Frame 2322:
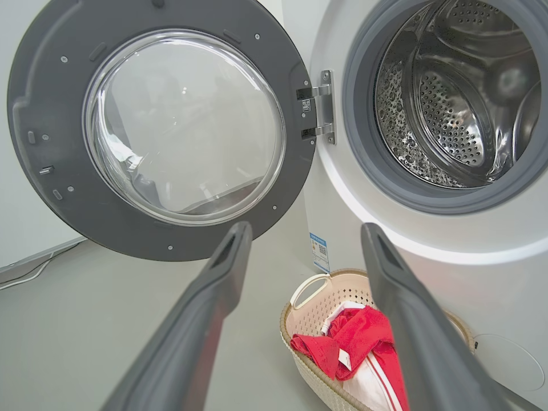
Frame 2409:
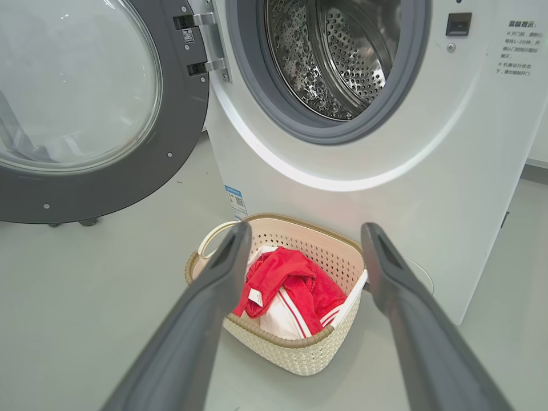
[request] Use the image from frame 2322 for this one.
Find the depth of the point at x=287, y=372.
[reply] About 531 millimetres
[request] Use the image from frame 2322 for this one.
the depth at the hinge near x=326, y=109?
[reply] About 542 millimetres
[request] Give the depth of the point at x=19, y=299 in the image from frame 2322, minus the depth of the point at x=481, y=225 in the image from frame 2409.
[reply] 593 millimetres
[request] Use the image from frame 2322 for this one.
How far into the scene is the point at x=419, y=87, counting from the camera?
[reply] About 747 millimetres
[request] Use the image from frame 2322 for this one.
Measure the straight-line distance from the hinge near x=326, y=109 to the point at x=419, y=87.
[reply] About 383 millimetres
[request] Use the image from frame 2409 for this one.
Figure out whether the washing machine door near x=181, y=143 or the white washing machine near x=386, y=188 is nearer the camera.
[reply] The white washing machine
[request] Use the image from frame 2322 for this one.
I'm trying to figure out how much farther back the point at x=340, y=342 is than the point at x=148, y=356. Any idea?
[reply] About 420 millimetres
